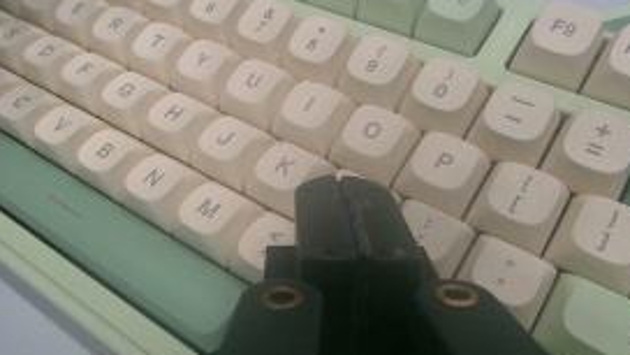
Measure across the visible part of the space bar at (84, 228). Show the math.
Real size ≈ 1.7 cm
Endpoints: (68, 254), (105, 198)
Size in pixels = √((105 − 68)² + (254 − 198)²) = 67 px
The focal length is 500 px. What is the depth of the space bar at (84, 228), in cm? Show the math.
Distance = focal length × real size ÷ size in pixels = 500 × 1.7 ÷ 67 = 12.7 cm
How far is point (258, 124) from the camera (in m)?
0.137
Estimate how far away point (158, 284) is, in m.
0.119
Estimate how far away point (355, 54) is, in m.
0.134
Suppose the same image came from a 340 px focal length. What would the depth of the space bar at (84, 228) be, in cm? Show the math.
Distance = focal length × real size ÷ size in pixels = 340 × 1.7 ÷ 67 = 8.6 cm
